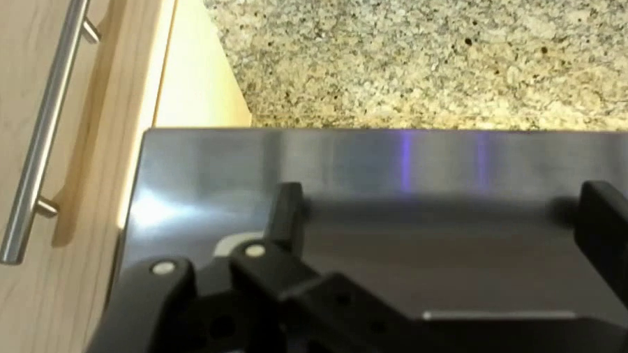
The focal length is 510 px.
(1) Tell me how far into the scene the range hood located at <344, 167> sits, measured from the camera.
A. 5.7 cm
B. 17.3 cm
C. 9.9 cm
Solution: B
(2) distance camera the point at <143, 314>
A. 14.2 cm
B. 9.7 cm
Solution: B
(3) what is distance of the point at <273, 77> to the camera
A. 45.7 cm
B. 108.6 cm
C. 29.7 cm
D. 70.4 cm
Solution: D
